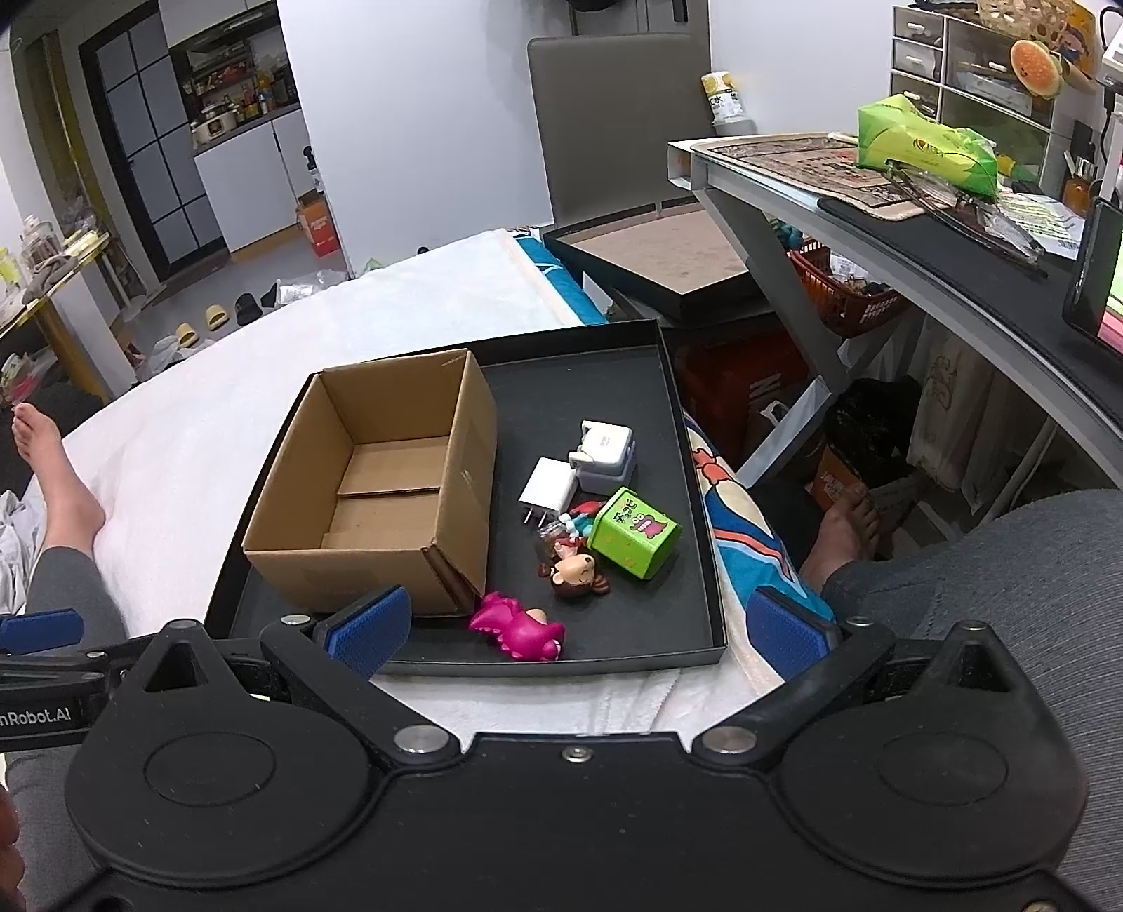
Is the green cube near [634, 534] narrow enough to fit in the gripper, which opens to 8.3 centimetres?
[A] No [B] Yes
B
Is the black tray near [643, 403] sitting left or right of the cardboard box near [380, 492] in the photo?
[A] right [B] left
A
right or left: where does the white charger have to go to get to the cardboard box near [380, 492]?
[A] left [B] right
A
Taking the cardboard box near [380, 492] as the reference point, is the green cube near [634, 534] to the right or to the left in the picture?
[A] right [B] left
A
